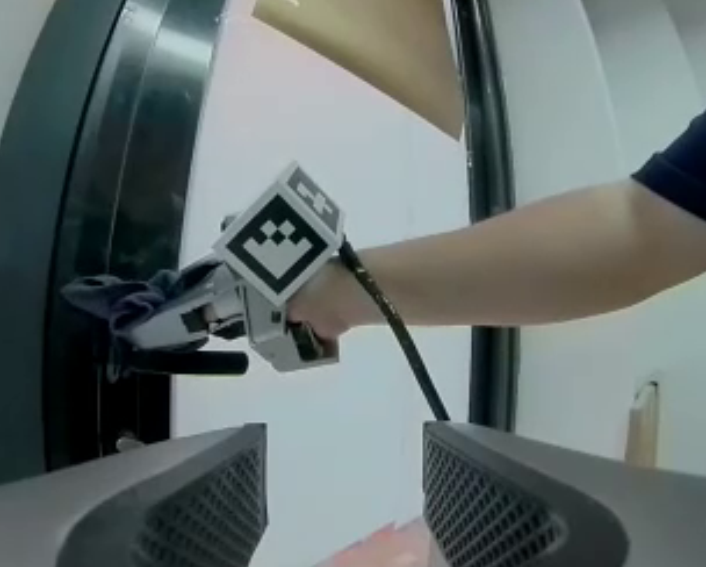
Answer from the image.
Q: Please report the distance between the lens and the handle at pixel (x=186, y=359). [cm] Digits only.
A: 29.9
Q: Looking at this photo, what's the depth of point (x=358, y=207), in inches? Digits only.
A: 22.3
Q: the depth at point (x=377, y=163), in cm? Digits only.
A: 60.2
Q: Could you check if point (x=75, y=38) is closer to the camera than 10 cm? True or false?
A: false
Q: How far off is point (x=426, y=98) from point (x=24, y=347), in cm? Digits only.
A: 80.3
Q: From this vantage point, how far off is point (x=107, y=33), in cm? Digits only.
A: 24.9
